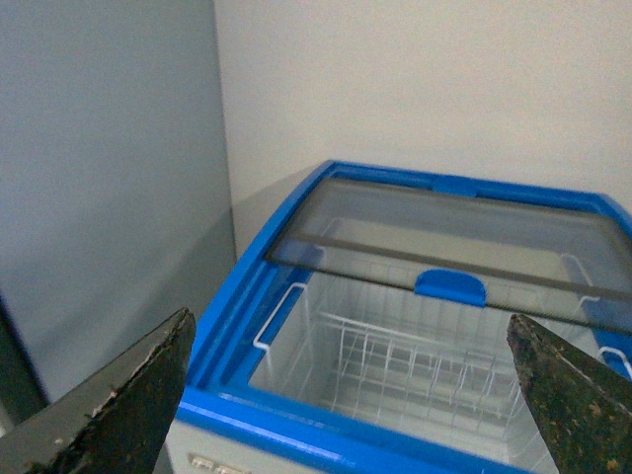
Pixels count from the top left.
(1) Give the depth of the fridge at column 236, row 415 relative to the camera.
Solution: 14.3 inches
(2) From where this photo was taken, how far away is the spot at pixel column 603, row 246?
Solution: 22.0 inches
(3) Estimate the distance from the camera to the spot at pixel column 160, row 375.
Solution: 3.2 inches
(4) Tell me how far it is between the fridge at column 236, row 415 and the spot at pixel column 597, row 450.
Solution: 13.3 inches
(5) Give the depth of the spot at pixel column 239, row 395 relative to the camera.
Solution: 15.6 inches
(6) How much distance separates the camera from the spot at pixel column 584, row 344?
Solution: 22.1 inches
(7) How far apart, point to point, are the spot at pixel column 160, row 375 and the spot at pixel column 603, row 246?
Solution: 25.7 inches
